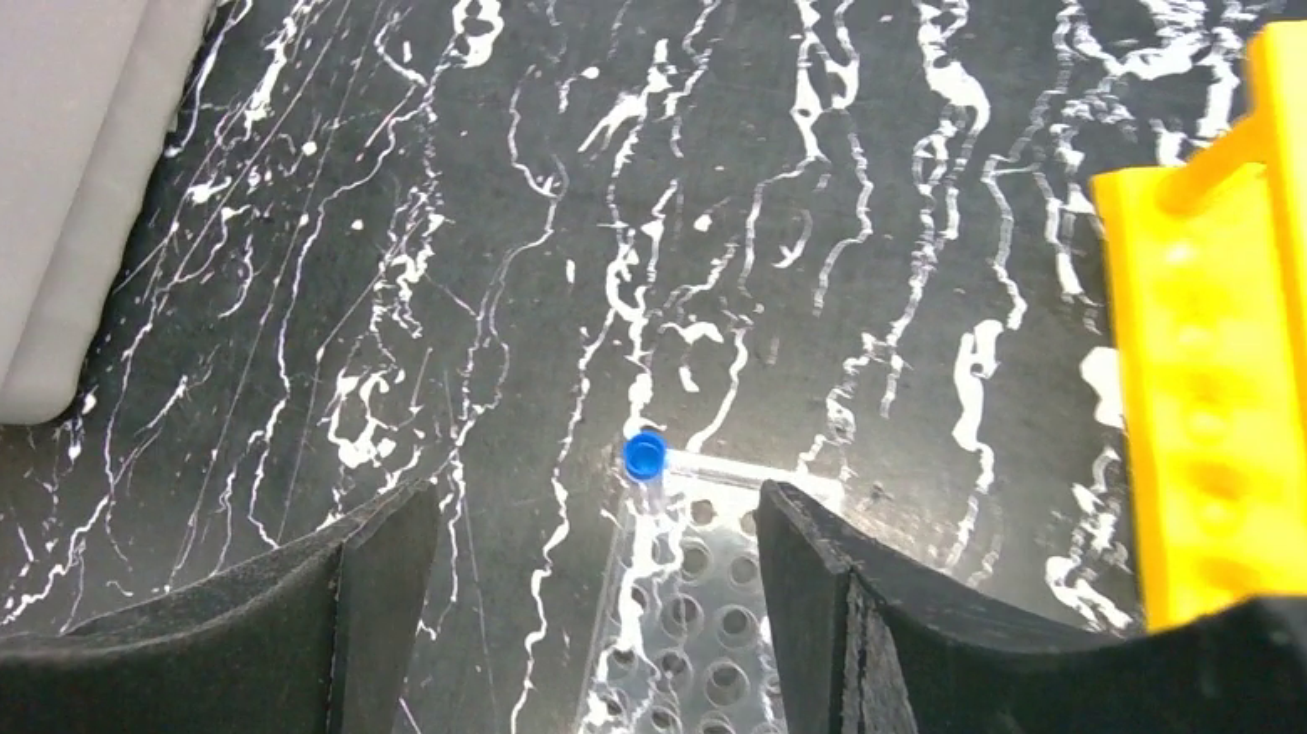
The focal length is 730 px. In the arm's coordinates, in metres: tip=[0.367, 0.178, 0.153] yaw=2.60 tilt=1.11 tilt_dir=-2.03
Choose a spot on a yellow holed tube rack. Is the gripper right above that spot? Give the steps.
Yellow holed tube rack: at (1219, 225)
Going straight down, the gripper lands at: (661, 535)
Offset right in the picture ≈ 0.210 m
Offset up in the picture ≈ 0.109 m
Picture right, in the arm's axes = (cos(yaw), sin(yaw)) = (cos(2.60), sin(2.60)) = (-0.857, 0.516)
Picture up, in the arm's axes = (-sin(yaw), cos(yaw)) = (-0.516, -0.857)
Move = offset right * picture right + offset up * picture up = 0.210 * (-0.857, 0.516) + 0.109 * (-0.516, -0.857) = (-0.236, 0.015) m
Target = tip + move = (0.367, 0.178) + (-0.236, 0.015) = (0.131, 0.193) m
Distance to move = sqrt((-0.236)^2 + 0.015^2) = 0.236 m
Lined up (within 0.02 m)? 0.236 >= 0.02, so no
